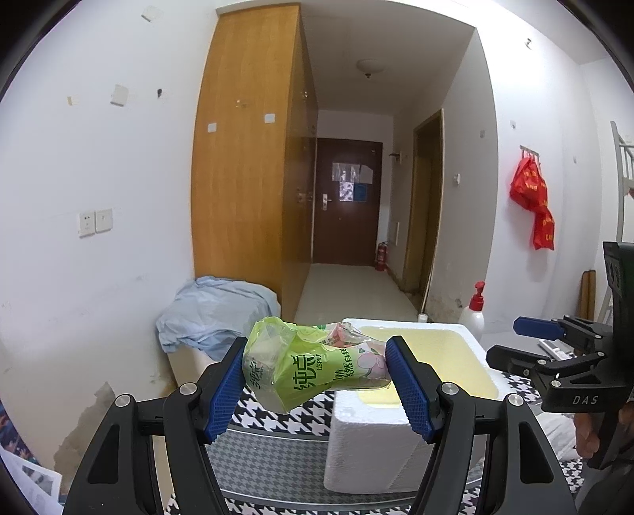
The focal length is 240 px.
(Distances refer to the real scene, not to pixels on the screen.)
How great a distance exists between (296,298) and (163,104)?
189.4 cm

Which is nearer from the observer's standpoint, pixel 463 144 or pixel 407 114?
pixel 463 144

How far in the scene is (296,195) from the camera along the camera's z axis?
1.821 meters

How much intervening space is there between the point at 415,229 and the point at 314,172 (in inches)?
71.48

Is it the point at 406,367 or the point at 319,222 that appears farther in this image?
the point at 319,222

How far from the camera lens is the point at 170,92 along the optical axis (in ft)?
2.707

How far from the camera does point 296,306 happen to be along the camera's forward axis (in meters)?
2.296

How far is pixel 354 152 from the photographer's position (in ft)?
11.393

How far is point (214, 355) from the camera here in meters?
1.004

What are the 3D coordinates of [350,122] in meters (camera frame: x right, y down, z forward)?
(0.507, -2.443, 3.323)

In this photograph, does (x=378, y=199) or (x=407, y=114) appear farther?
(x=378, y=199)

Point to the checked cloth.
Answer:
(277, 412)

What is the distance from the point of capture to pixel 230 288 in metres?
1.348

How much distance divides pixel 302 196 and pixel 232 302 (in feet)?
4.480

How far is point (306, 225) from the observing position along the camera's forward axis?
288.7 cm

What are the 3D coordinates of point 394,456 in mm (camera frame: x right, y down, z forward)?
(67, 162, 166)

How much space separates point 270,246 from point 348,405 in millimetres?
1276

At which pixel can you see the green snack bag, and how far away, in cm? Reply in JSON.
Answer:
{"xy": [309, 369], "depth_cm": 9.1}

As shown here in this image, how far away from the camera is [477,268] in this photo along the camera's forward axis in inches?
53.85
